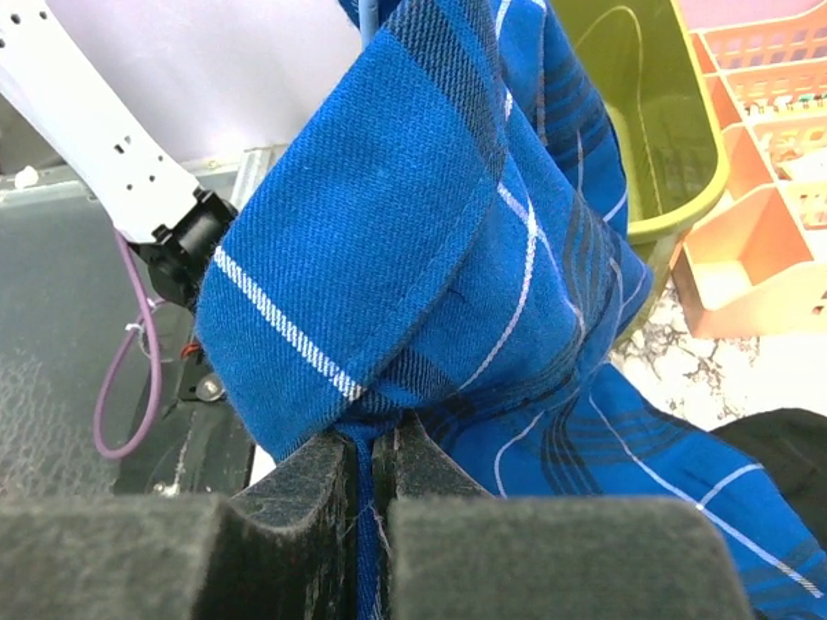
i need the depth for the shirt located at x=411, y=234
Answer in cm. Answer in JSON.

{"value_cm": 10.6}

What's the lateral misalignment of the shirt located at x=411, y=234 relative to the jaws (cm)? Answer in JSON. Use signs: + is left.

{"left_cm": -0.9}

